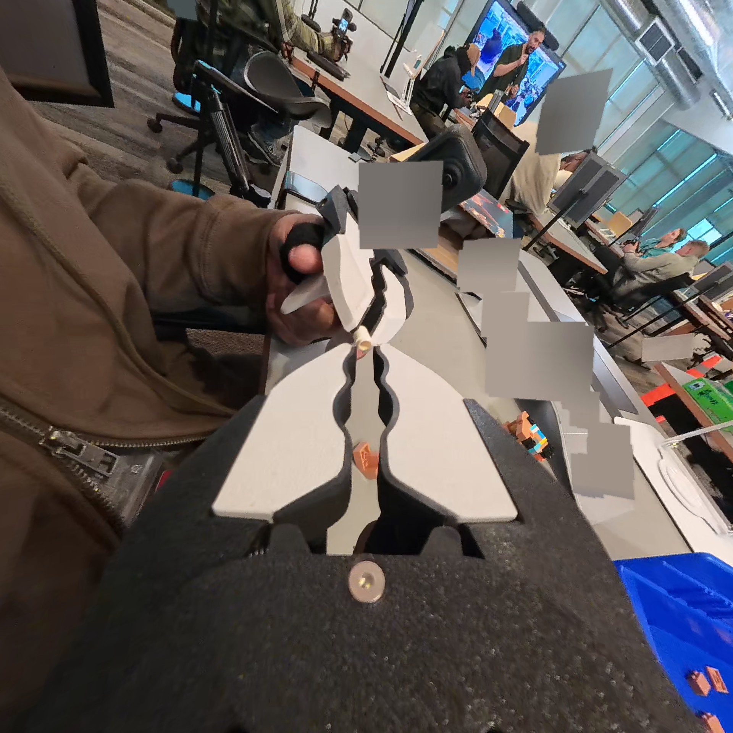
> For the point at (254, 335) and the point at (350, 315), how much farther from the camera is the first? Answer in m.
Close to 1.09 meters.
> Quick one: depth of the point at (347, 76)? Answer in m.
Roughly 1.59 meters from the viewpoint.
> Any idea how far the point at (347, 76) is from the point at (467, 93)? Answer in m.
Somewhere around 2.53 meters.
> Distance from the point at (408, 322) to the point at (254, 335)? Answer in m.
I'd say 0.98 meters.
> Camera-to-point at (159, 260) range? Answer in m.
Maybe 0.25 meters.
> Distance, the point at (350, 315) to the point at (159, 260)? Answer in m.
Approximately 0.21 meters.
> What is the depth separation between the point at (408, 322) and the point at (467, 93), the farther of the two? Answer in m.
About 2.92 meters further away.
> Where along the depth axis is the point at (337, 79), counting from the camera? Answer in m.
Estimated at 1.45 meters.
